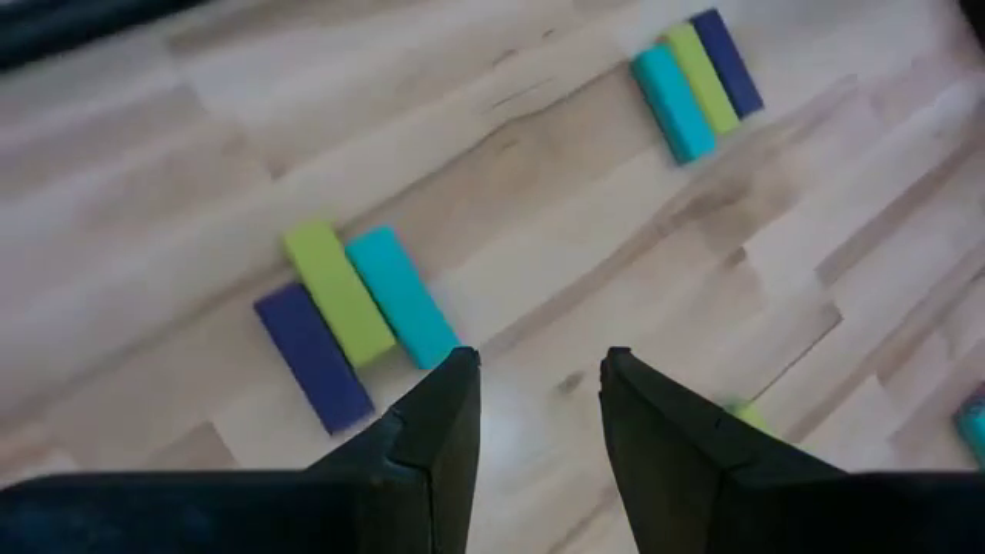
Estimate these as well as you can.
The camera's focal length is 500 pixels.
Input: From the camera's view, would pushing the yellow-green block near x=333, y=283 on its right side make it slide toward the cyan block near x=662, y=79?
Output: No
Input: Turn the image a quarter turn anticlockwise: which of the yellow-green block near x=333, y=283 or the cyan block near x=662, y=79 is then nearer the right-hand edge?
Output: The yellow-green block
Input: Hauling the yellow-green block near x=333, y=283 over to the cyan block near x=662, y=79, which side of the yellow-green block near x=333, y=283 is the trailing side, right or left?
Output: Left
